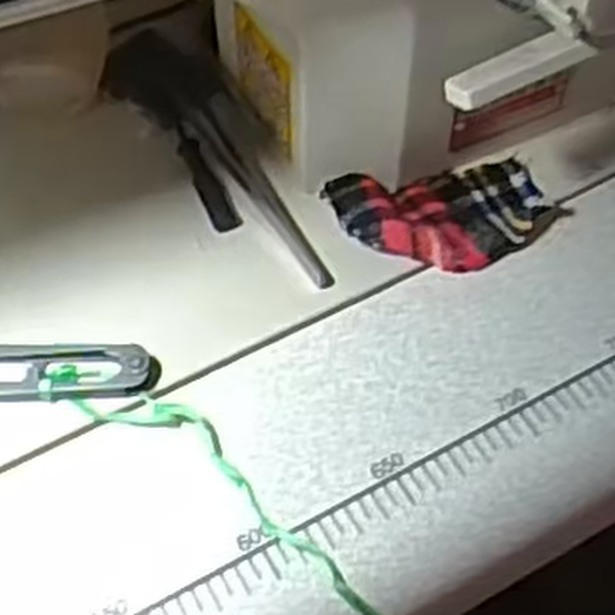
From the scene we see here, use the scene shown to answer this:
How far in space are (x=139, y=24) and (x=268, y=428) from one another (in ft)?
0.667

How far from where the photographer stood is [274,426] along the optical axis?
369 mm

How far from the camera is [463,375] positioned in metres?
0.380

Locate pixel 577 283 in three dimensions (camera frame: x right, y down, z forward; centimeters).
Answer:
(9.9, -0.9, 39.8)

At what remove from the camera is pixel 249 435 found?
14.44 inches

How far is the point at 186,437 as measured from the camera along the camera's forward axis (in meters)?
0.366

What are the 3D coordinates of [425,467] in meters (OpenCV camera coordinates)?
(0.039, 0.053, 0.360)

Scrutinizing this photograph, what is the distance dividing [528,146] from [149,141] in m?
0.152

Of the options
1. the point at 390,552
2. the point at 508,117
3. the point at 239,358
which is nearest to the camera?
the point at 390,552

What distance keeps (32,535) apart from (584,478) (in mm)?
180

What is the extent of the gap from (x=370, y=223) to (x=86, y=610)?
166 millimetres

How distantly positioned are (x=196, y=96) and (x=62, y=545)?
19.4 cm

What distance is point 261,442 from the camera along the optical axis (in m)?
0.366

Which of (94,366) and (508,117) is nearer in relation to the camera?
(94,366)

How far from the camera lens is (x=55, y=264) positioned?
0.408 meters

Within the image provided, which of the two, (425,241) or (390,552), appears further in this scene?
(425,241)

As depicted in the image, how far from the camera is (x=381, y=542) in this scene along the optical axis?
34.6 centimetres

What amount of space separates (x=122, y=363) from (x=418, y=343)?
0.103m

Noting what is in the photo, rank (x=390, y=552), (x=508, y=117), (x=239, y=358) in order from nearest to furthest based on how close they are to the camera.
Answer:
(x=390, y=552)
(x=239, y=358)
(x=508, y=117)

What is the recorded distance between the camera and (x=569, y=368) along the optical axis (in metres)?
0.380

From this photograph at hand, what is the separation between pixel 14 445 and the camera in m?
0.366

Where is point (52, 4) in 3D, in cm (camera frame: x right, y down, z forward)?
(-6.6, -7.8, 28.5)
